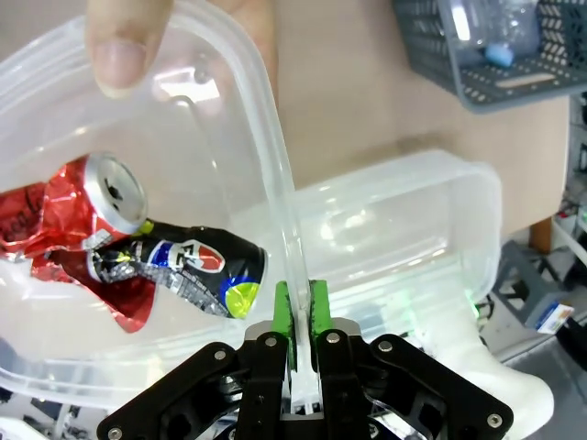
Q1. How far does the darker can at (x=188, y=261) sit from the spot at (x=390, y=116) in centimeters?
A1. 28.1 centimetres

Q2. Report the depth value at the darker can at (x=188, y=261). [centimeters]
A2. 18.4 centimetres

Q3. How far off is the spot at (x=367, y=215) from the spot at (x=78, y=192) in centimeters?
A3. 34.4 centimetres

Q4. Which of the two, the spot at (x=78, y=192) or the spot at (x=390, y=116), is further from the camera?
A4. the spot at (x=390, y=116)

